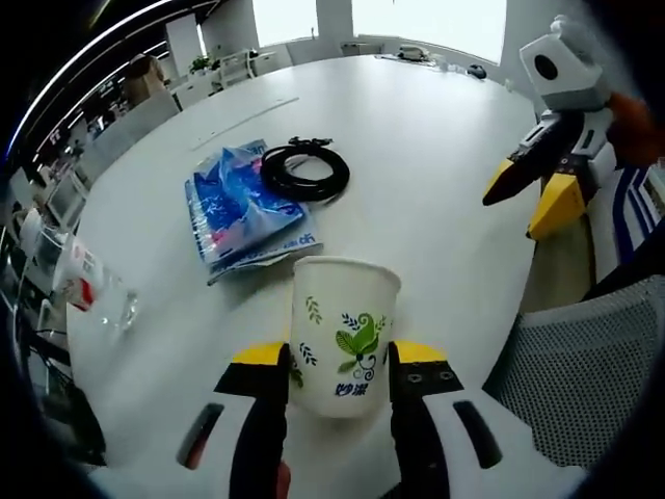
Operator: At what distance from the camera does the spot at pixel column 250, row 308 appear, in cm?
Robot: 16.6 centimeters from the camera.
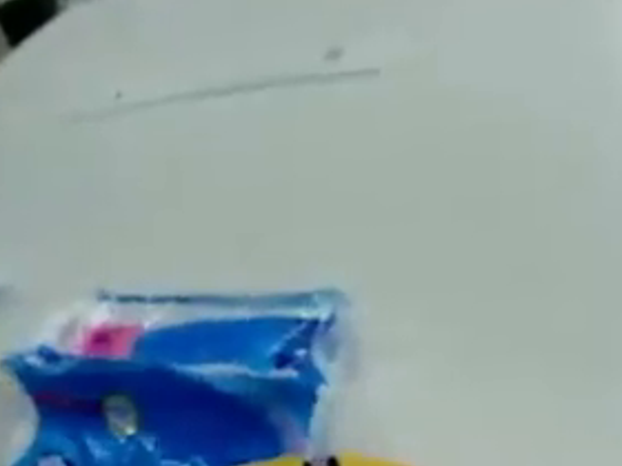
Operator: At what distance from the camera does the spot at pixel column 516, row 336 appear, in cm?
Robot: 15.6 centimeters from the camera.
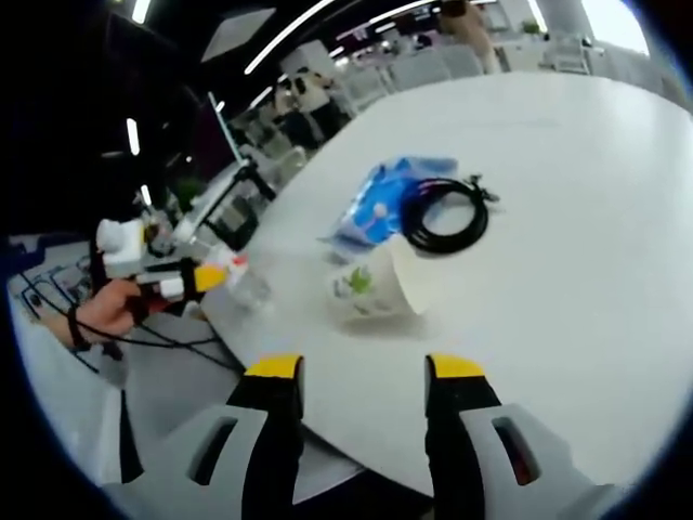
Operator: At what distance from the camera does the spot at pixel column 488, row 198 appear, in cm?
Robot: 22.5 centimeters from the camera.
